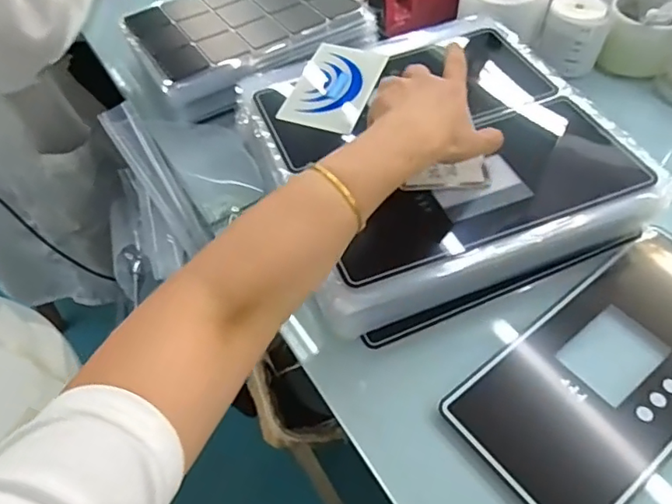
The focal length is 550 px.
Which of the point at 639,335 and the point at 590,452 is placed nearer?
the point at 590,452

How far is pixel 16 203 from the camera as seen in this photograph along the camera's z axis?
0.927 metres

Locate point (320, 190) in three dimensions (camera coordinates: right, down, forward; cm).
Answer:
(-1.1, -4.1, 36.3)

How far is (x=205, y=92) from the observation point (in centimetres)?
60.7

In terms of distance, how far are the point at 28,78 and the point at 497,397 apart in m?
0.713

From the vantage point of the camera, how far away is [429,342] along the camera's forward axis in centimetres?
48.4

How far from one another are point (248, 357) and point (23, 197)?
79.8cm

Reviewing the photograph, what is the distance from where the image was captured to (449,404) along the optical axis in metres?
0.452

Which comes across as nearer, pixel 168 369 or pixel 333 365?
pixel 168 369

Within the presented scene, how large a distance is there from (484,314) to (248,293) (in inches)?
9.99

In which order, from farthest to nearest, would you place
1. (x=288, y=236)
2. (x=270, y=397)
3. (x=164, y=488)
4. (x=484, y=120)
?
(x=270, y=397), (x=484, y=120), (x=288, y=236), (x=164, y=488)

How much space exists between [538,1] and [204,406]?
623 mm

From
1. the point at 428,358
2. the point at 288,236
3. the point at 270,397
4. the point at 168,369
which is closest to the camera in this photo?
the point at 168,369

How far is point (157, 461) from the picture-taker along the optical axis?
0.231m

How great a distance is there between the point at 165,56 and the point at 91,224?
0.492m

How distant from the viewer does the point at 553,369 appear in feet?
1.539

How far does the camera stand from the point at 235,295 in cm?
31.4

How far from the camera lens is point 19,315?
795 mm

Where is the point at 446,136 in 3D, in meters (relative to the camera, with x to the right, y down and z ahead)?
(0.082, -0.087, 0.419)

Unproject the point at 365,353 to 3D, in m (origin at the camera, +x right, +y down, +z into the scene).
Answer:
(0.023, 0.085, 0.475)

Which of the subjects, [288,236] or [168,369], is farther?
[288,236]

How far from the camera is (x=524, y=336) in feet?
1.597

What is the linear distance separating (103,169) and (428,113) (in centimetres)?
71.0
